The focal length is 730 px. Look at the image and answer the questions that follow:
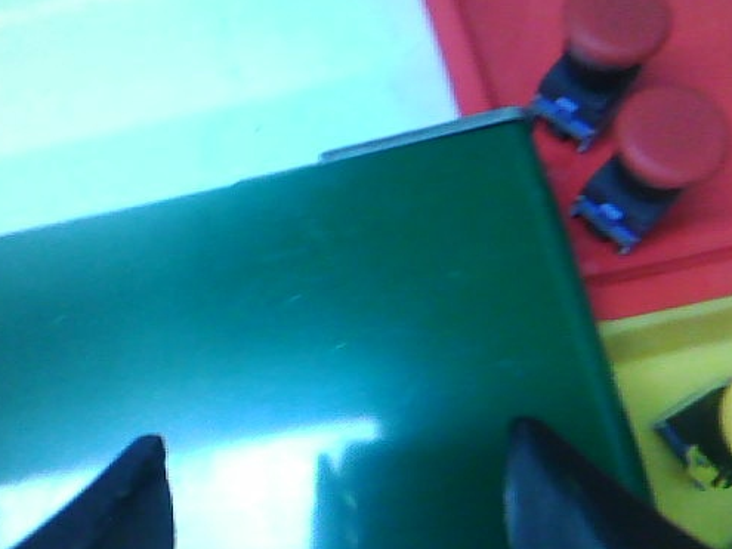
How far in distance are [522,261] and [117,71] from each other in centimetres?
23.0

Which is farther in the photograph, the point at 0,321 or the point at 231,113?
the point at 231,113

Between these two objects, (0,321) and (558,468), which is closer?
(558,468)

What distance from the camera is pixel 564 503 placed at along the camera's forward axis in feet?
0.298

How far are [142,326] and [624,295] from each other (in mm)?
181

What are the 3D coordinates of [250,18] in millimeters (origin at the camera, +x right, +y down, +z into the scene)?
(-58, -129, 368)

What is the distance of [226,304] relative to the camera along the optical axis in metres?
0.254

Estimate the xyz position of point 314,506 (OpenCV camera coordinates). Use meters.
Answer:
(-0.017, 0.075, 0.235)

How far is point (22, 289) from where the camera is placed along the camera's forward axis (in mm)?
258

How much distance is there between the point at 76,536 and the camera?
81mm

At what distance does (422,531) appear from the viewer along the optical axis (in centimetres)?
23.2

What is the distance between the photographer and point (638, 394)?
12.09 inches

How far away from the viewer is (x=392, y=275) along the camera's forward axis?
0.254m

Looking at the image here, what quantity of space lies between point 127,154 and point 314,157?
0.299 ft

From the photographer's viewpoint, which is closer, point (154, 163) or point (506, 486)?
point (506, 486)

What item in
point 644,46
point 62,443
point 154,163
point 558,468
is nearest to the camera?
point 558,468

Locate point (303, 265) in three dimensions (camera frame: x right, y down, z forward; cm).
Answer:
(-2.2, -0.3, 25.7)

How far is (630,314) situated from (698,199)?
0.077 meters

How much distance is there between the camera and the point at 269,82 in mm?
358

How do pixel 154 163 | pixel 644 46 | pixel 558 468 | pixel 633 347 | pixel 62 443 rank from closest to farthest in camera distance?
1. pixel 558 468
2. pixel 62 443
3. pixel 644 46
4. pixel 633 347
5. pixel 154 163

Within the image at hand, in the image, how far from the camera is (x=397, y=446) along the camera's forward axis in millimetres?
239

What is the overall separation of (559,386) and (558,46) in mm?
183
